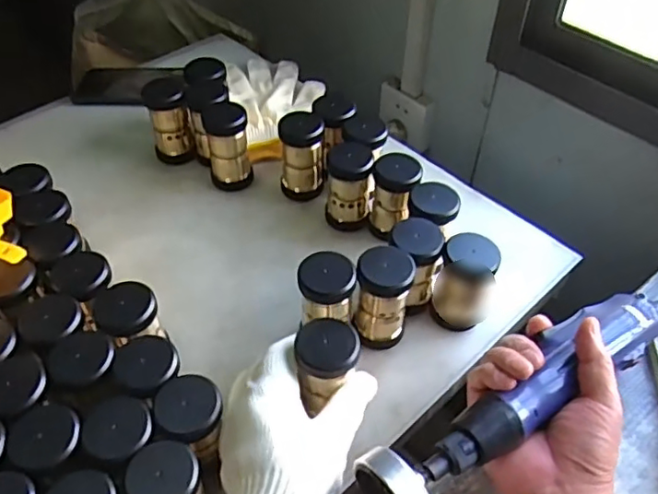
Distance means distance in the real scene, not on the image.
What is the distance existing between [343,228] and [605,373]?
29.3 cm

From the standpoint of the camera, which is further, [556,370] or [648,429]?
[648,429]

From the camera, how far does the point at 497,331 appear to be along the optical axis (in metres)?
0.527

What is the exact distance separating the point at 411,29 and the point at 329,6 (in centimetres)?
16.5

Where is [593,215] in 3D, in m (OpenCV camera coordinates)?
(0.322, -0.039, 0.719)

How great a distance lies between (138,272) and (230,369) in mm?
141

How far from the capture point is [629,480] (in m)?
0.434

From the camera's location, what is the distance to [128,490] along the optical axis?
0.359m

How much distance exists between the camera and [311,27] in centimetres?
92.3

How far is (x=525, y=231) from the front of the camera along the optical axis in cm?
61.7

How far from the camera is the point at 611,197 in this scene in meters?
0.687

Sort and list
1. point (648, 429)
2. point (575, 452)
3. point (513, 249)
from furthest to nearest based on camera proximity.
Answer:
point (513, 249) → point (648, 429) → point (575, 452)

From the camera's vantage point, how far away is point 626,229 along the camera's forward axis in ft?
2.273

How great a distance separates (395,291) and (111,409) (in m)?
0.220

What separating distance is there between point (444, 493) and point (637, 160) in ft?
1.404

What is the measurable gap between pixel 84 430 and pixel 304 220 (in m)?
0.309

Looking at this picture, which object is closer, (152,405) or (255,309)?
(152,405)

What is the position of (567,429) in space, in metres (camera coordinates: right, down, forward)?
(0.156, 0.120, 0.386)

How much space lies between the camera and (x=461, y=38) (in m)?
0.728

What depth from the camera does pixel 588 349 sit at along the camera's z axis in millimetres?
406

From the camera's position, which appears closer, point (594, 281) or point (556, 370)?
point (556, 370)

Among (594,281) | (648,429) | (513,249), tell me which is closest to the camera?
(648,429)

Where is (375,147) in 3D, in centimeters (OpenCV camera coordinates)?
(4.7, -9.9, 59.0)
